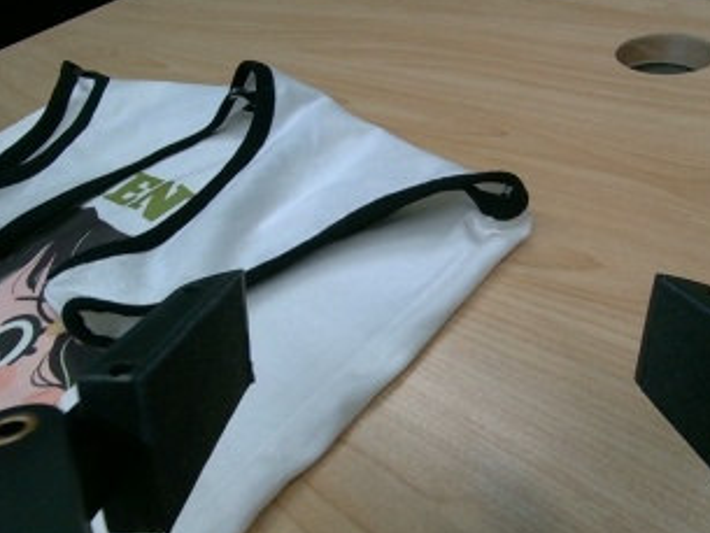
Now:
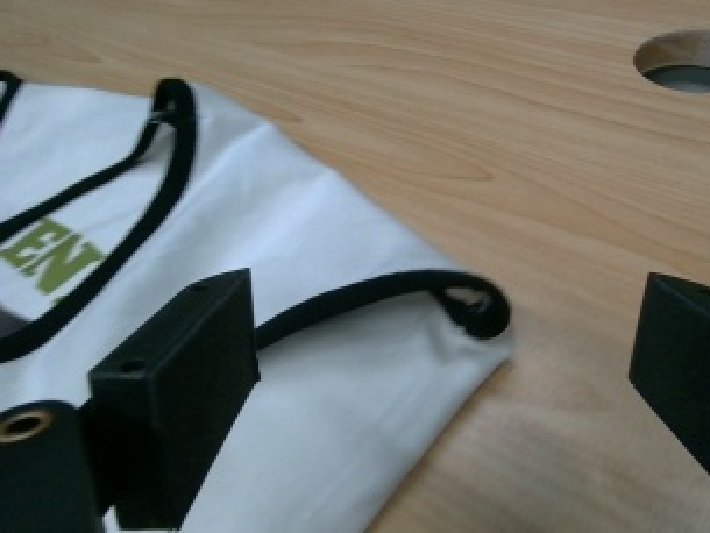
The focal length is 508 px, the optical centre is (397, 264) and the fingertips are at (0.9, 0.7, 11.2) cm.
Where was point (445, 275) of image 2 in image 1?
[475, 176]
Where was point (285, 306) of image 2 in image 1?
[355, 207]
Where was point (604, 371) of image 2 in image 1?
[598, 246]
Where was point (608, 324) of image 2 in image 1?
[600, 218]
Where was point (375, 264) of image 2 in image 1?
[423, 178]
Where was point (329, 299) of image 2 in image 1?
[390, 199]
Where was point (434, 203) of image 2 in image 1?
[461, 150]
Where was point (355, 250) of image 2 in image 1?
[406, 169]
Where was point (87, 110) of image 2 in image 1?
[167, 96]
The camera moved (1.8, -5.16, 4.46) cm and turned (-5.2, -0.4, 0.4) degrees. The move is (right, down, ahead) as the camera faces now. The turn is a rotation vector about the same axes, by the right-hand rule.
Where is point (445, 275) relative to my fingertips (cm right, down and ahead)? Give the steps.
Match in image 1: (475, 176)
Lens distortion: small
Without the rotation = (475, 176) rotated by (5.2, 0.4, -0.4) degrees = (479, 127)
Parallax in y = 127 - 275 = -148 px
Pixels from centre = 127 - 264 = -137 px
Depth = (focal length * move down - pixels from centre * move ahead) / parallax = (508 * (-5.16) - (-137) * 4.46) / (-148) = (-2621.28 - (-611.02)) / (-148) = -2010.26 / (-148) = 13.6 cm
Right of the camera = (x - centre x) * depth / focal length = (445 - 397) * 13.6 / 508 = 1.3 cm
Down from the camera = (y - centre y) * depth / focal length = (275 - 264) * 13.6 / 508 = 0.3 cm
From the fingertips = (right, down, depth) - fingertips = (1.3, 0.3, 13.6) - (0.9, 0.7, 11.2) = (0.4, -0.4, 2.4) cm
Would closing now pinch that exact spot? no
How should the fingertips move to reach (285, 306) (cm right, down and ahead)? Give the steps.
Match in image 1: (355, 207)
Lens distortion: small
Without the rotation = (355, 207) rotated by (5.2, 0.4, -0.4) degrees = (357, 160)
Parallax in y = 160 - 306 = -146 px
Pixels from centre = 160 - 264 = -104 px
Depth = (focal length * move down - pixels from centre * move ahead) / parallax = (508 * (-5.16) - (-104) * 4.46) / (-146) = (-2621.28 - (-463.84)) / (-146) = -2157.44 / (-146) = 14.8 cm
Right of the camera = (x - centre x) * depth / focal length = (285 - 397) * 14.8 / 508 = -3.3 cm
Down from the camera = (y - centre y) * depth / focal length = (306 - 264) * 14.8 / 508 = 1.2 cm
From the fingertips = (right, down, depth) - fingertips = (-3.3, 1.2, 14.8) - (0.9, 0.7, 11.2) = (-4.2, 0.5, 3.6) cm
Would closing now pinch that exact spot? no
